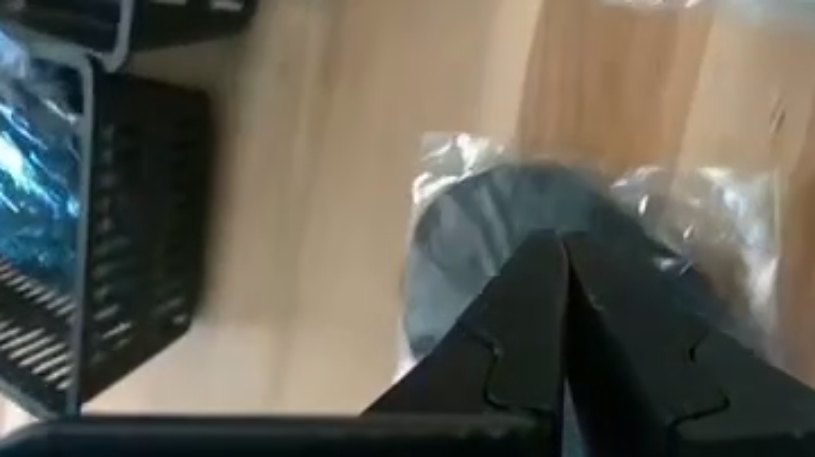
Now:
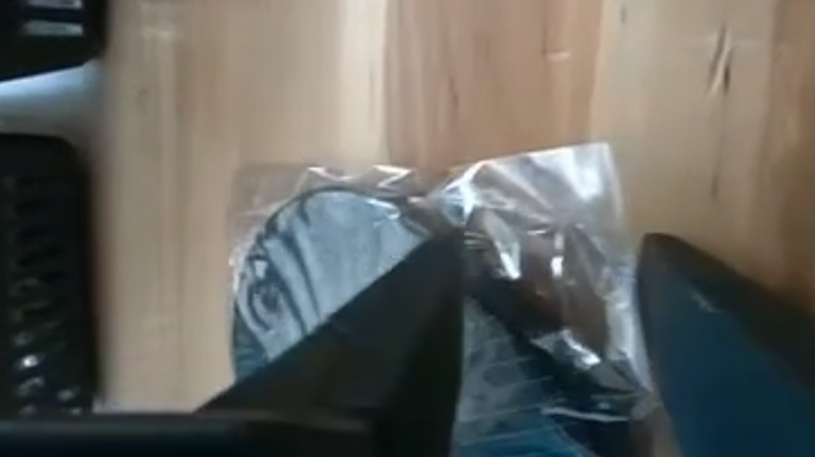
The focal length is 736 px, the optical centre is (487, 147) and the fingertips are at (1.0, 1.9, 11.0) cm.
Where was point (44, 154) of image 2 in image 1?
[196, 105]
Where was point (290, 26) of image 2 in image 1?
[441, 34]
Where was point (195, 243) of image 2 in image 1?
[325, 182]
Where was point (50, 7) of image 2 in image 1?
out of view
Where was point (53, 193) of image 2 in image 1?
[193, 135]
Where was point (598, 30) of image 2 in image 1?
[696, 82]
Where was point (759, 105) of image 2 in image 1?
[807, 142]
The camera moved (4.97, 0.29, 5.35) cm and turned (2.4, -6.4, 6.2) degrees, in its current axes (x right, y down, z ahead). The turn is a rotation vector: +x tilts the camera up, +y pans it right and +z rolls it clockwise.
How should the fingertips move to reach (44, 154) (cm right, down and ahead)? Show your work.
In image 1: (196, 105)
Lens distortion: small
Corrected for the turn = (196, 105) rotated by (-2.4, 6.4, -6.2) degrees = (286, 163)
Shift in x = 286 - 44 = 242 px
Pixels from centre = 286 - 487 = -201 px
Depth = (focal length * move right - pixels from centre * move ahead) / shift = (736 * 4.97 - (-201) * 5.35) / 242 = (3657.92 - (-1075.35)) / 242 = 4733.27 / 242 = 19.6 cm
Right of the camera = (x - centre x) * depth / focal length = (44 - 487) * 19.6 / 736 = -11.8 cm
Down from the camera = (y - centre y) * depth / focal length = (154 - 147) * 19.6 / 736 = 0.2 cm
From the fingertips = (right, down, depth) - fingertips = (-11.8, 0.2, 19.6) - (1.0, 1.9, 11.0) = (-12.8, -1.7, 8.6) cm
Between the fingers? no
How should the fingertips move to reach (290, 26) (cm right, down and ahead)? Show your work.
In image 1: (441, 34)
Lens distortion: small
Corrected for the turn = (441, 34) rotated by (-2.4, 6.4, -6.2) degrees = (513, 67)
Shift in x = 513 - 290 = 223 px
Pixels from centre = 513 - 487 = 26 px
Depth = (focal length * move right - pixels from centre * move ahead) / shift = (736 * 4.97 - 26 * 5.35) / 223 = (3657.92 - 139.1) / 223 = 3518.82 / 223 = 15.8 cm
Right of the camera = (x - centre x) * depth / focal length = (290 - 487) * 15.8 / 736 = -4.2 cm
Down from the camera = (y - centre y) * depth / focal length = (26 - 147) * 15.8 / 736 = -2.6 cm
From the fingertips = (right, down, depth) - fingertips = (-4.2, -2.6, 15.8) - (1.0, 1.9, 11.0) = (-5.2, -4.5, 4.8) cm
Between the fingers? no
